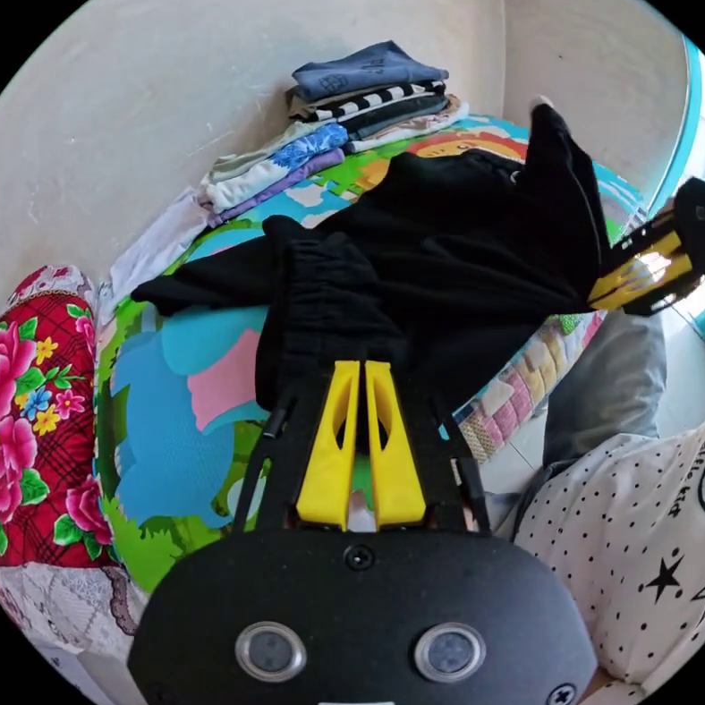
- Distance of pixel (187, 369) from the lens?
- 31.4 centimeters or so.
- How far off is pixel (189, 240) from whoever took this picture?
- Roughly 46.4 centimeters.
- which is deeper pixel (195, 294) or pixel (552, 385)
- I think pixel (195, 294).
